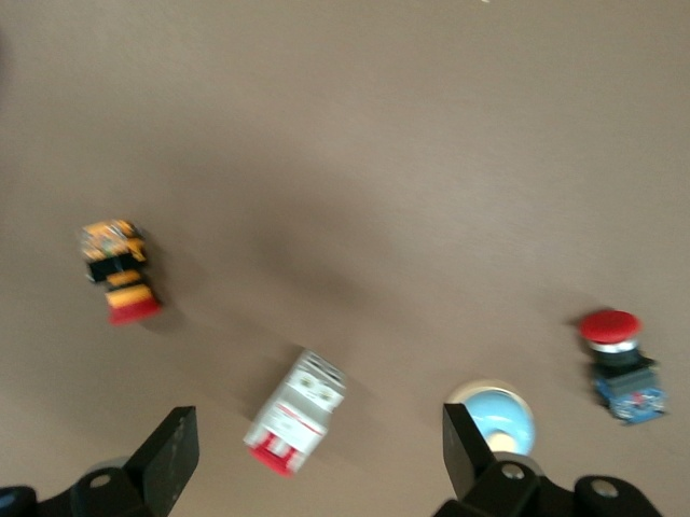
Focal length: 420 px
Report the depth value at point (345,95). Tell me briefly.
=> Roughly 31 cm.
How far away from the viewer does point (153,248) sit? Tell me briefly.
=> Somewhere near 34 cm.
Would point (133,197) be more than 20 cm from the camera in this shot? Answer yes or no.
=> yes
Any idea how far point (228,149) is from point (96,53)? Tell me briefly.
=> Roughly 12 cm.
Tell me the distance from the camera to point (228,149). Tell me briefly.
=> Roughly 32 cm.
How far away from the viewer does point (209,140) sit? Tell me briefly.
=> Its depth is about 32 cm.
depth from camera for point (96,53)
Tell me briefly.
=> It's roughly 31 cm from the lens.
